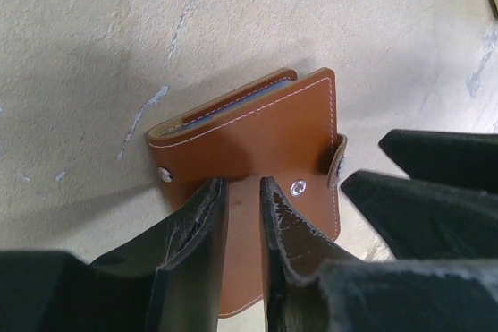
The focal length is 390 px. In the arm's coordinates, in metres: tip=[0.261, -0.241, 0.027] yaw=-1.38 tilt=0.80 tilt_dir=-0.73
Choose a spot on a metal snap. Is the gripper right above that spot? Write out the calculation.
Metal snap: pixel (299, 184)
Where the gripper would land: (234, 180)
Offset right in the image ≈ 0.034 m
Offset up in the image ≈ -0.013 m
Image right, in the arm's axes = (cos(yaw), sin(yaw)) = (cos(-1.38), sin(-1.38)) = (0.190, -0.982)
Image up, in the arm's axes = (-sin(yaw), cos(yaw)) = (0.982, 0.190)
Move = offset right * image right + offset up * image up = 0.034 * (0.190, -0.982) + (-0.013) * (0.982, 0.190) = (-0.006, -0.036) m
New position = tip + move = (0.261, -0.241) + (-0.006, -0.036) = (0.255, -0.277) m
Distance to move = sqrt((-0.006)^2 + (-0.036)^2) = 0.036 m
Lined up (within 0.02 m)? 0.036 >= 0.02, so no
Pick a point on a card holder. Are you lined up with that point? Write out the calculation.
Card holder: pixel (257, 134)
Where the gripper would land: (234, 180)
Offset right in the image ≈ 0.010 m
Offset up in the image ≈ 0.017 m
Image right, in the arm's axes = (cos(yaw), sin(yaw)) = (cos(-1.38), sin(-1.38)) = (0.190, -0.982)
Image up, in the arm's axes = (-sin(yaw), cos(yaw)) = (0.982, 0.190)
Move = offset right * image right + offset up * image up = 0.010 * (0.190, -0.982) + 0.017 * (0.982, 0.190) = (0.019, -0.007) m
New position = tip + move = (0.261, -0.241) + (0.019, -0.007) = (0.280, -0.248) m
Distance to move = sqrt(0.019^2 + (-0.007)^2) = 0.02025 m
Lined up (within 0.02 m)? 0.02025 >= 0.02, so no
